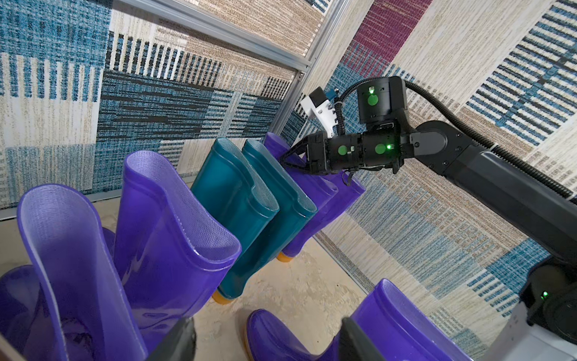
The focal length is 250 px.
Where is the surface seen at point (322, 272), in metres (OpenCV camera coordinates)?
(0.091, 0.242, 0.701)

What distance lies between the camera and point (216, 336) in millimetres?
426

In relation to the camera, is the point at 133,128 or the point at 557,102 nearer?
the point at 133,128

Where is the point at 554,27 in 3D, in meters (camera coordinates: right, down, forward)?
(0.518, -0.277, 0.542)

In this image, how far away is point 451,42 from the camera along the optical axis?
631 mm

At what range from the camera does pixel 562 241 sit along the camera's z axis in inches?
12.61

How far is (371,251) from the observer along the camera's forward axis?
0.81m

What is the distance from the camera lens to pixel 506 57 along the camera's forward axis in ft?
1.92

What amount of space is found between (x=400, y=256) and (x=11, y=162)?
3.000 feet

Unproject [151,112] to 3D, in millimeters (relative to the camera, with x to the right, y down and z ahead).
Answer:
(-297, -138, 522)

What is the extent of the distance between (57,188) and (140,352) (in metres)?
0.14

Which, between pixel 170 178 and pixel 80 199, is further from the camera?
pixel 170 178

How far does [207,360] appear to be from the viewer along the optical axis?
392 mm

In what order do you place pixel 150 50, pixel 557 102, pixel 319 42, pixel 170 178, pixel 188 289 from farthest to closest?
1. pixel 319 42
2. pixel 557 102
3. pixel 150 50
4. pixel 170 178
5. pixel 188 289

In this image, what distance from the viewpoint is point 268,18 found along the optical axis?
1.981 ft

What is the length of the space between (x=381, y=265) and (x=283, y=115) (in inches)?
22.28

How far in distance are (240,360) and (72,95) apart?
1.675ft

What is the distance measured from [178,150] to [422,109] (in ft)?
2.11

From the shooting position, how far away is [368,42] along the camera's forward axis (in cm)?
72.7

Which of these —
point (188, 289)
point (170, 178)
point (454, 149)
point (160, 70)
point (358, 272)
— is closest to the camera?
point (188, 289)

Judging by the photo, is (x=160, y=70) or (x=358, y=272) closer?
(x=160, y=70)

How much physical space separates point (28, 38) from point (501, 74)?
86.3 centimetres

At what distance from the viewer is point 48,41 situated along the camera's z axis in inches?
13.22
